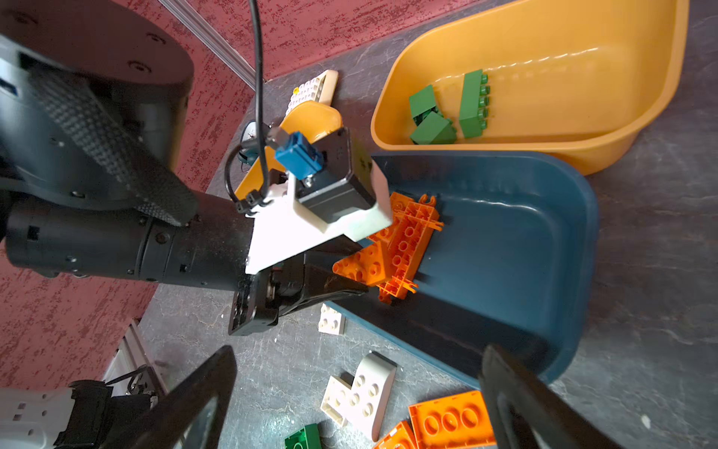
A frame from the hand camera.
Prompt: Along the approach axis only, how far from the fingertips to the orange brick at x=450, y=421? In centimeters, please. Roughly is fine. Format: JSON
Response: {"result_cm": 5}

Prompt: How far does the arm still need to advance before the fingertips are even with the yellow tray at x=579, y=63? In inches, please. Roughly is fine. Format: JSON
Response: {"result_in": 9}

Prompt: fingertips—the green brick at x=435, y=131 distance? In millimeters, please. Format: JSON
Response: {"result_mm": 260}

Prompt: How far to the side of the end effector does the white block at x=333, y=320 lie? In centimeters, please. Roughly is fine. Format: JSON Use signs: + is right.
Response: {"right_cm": -3}

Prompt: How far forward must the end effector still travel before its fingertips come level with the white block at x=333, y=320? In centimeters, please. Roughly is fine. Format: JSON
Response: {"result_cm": 16}

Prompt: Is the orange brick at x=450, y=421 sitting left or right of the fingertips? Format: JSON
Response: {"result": "right"}

